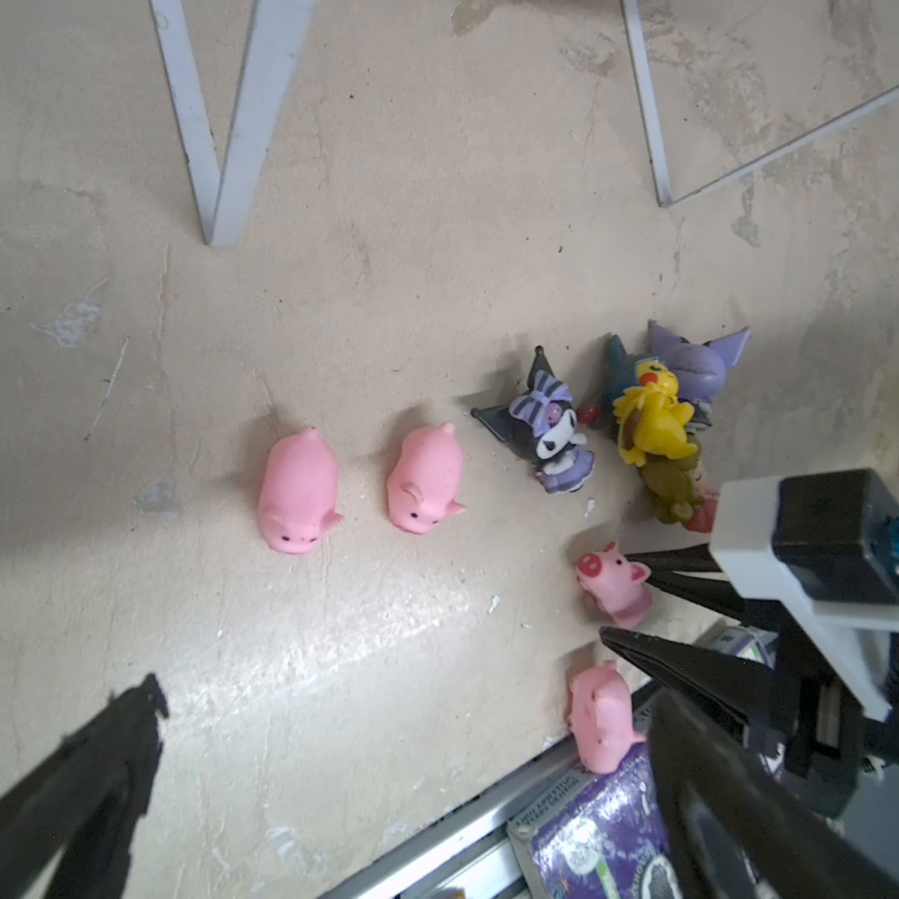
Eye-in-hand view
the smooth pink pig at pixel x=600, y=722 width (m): 0.033
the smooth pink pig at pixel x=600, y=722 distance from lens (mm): 257
